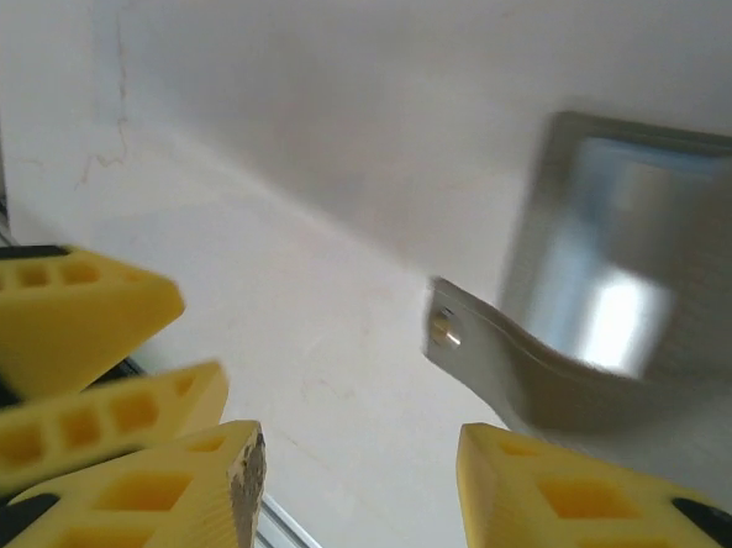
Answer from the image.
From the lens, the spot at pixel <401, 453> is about 22.5 centimeters away.
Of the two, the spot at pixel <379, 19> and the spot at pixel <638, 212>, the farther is the spot at pixel <379, 19>.
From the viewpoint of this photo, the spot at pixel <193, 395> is 12.3 centimeters away.
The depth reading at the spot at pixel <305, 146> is 21.6 centimeters.
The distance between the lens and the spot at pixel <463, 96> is 16.8 centimeters.
